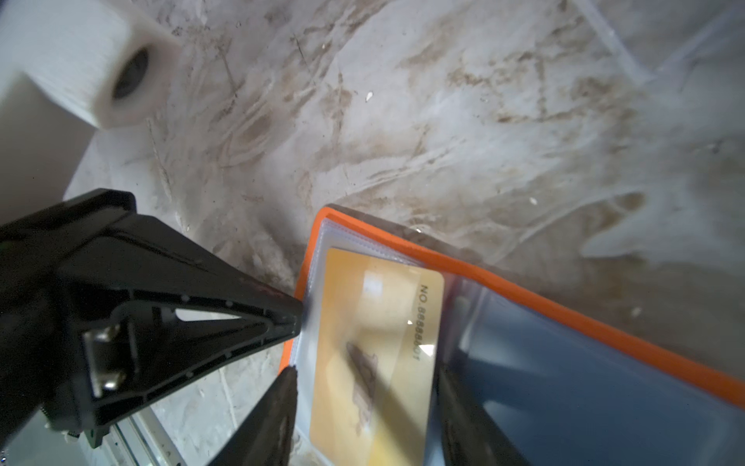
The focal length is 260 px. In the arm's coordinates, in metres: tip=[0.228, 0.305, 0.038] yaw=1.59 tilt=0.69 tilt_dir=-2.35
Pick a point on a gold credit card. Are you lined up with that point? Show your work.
Gold credit card: pixel (375, 322)
Spot straight below the gripper: (373, 372)
Gap right in the picture ≈ 0.001 m
Gap up in the picture ≈ 0.018 m
Picture right, in the arm's axes = (cos(yaw), sin(yaw)) = (cos(1.59), sin(1.59)) = (-0.019, 1.000)
Picture up, in the arm's axes = (-sin(yaw), cos(yaw)) = (-1.000, -0.019)
Move = gap right × picture right + gap up × picture up = 0.001 × (-0.019, 1.000) + 0.018 × (-1.000, -0.019) = (-0.018, 0.001) m
New position = tip + move = (0.228, 0.305) + (-0.018, 0.001) = (0.210, 0.306) m
Length of the move = √((-0.018)² + 0.001²) = 0.018 m
Lined up (within 0.02 m)? 0.018 < 0.02, so yes
